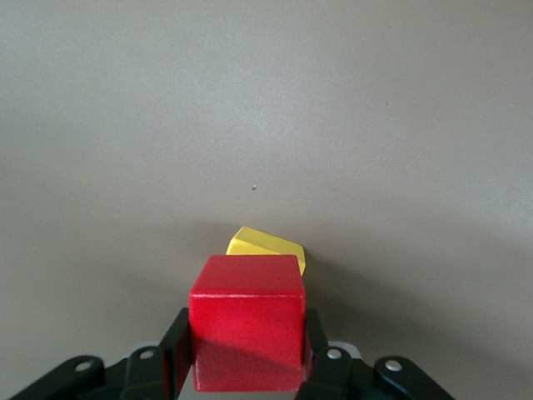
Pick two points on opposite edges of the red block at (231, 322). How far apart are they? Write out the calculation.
Physical size ≈ 4.9 cm
Edge pixels: (189, 322), (305, 322)
Apparent size = 305 - 189 = 116 px
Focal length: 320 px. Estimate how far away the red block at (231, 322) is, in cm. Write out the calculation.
Distance = focal length · physical size / apparent size = 320 · 4.9 / 116 = 13.5 cm
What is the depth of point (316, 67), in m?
0.235
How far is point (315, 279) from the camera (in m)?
0.250
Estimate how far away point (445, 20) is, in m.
0.226
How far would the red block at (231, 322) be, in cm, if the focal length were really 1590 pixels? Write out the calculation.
Distance = focal length · physical size / apparent size = 1590 · 4.9 / 116 = 67.2 cm
